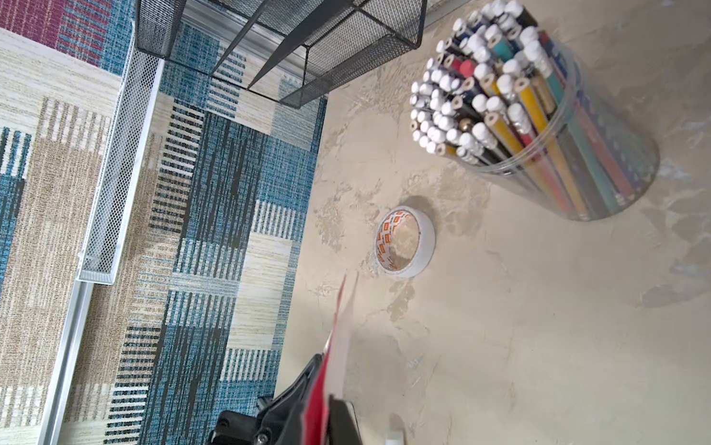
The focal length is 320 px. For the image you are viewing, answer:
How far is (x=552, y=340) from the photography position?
1.007 ft

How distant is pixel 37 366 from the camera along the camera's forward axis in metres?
0.49

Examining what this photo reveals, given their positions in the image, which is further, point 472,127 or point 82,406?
point 82,406

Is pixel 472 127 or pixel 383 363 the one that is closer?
pixel 472 127

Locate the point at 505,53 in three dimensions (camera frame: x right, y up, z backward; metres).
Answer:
(0.076, 0.081, -0.182)

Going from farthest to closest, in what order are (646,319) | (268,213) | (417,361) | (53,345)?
(268,213) → (53,345) → (417,361) → (646,319)

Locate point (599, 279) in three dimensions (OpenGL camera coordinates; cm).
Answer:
(19.9, -4.5, -29.2)

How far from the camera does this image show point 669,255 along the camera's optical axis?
0.26 m

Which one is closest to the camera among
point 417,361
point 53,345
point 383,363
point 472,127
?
point 472,127

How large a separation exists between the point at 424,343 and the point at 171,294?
1.670ft

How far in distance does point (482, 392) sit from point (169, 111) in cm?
67.6

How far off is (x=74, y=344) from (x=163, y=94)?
1.507ft

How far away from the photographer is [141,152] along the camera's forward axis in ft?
1.69

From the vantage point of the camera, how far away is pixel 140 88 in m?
0.53

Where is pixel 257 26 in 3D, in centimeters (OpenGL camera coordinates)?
(-20.0, 36.7, -64.6)

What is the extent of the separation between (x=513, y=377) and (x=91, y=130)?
0.72 meters

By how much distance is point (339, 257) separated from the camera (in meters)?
0.59

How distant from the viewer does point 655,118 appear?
0.947 feet

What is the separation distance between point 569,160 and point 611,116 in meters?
0.04

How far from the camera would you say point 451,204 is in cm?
42.2

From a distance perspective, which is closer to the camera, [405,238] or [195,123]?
[405,238]

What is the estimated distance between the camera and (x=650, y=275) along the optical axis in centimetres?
26.8

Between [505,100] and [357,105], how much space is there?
0.49 meters
